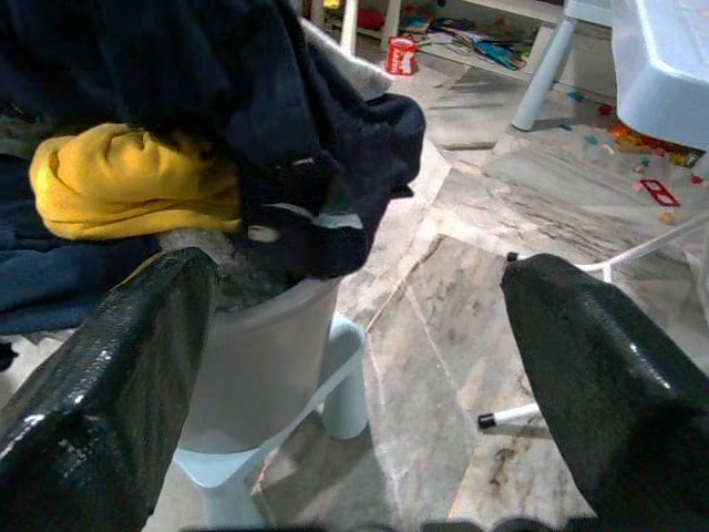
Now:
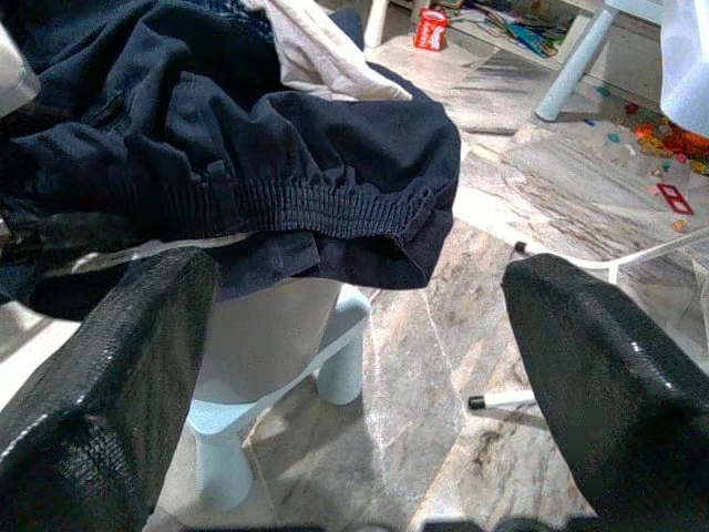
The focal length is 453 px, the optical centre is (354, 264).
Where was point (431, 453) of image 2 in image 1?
[446, 479]
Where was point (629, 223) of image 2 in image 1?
[617, 221]
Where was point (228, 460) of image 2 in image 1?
[238, 510]
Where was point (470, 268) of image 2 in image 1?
[464, 284]
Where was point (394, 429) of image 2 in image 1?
[406, 458]
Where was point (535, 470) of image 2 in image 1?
[554, 484]
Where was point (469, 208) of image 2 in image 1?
[457, 224]
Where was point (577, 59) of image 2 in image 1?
[545, 68]
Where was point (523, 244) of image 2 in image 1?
[514, 254]
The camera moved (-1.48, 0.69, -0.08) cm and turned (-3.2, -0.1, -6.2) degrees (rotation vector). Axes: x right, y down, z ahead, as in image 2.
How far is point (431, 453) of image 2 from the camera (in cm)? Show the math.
Same point in image 1: (446, 479)
Lens distortion: small
Corrected for the turn = (446, 479) rotated by (3.2, 0.1, 6.2) degrees = (423, 457)
Disparity in x = 423 - 431 = -8 px, too small to triangulate
Depth ~ 82.2 cm
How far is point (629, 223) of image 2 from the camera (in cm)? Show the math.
Same point in image 1: (617, 221)
Lens distortion: small
Corrected for the turn = (617, 221) rotated by (3.2, 0.1, 6.2) degrees = (624, 224)
Disparity in x = 624 - 629 = -5 px, too small to triangulate
Depth ~ 135.0 cm
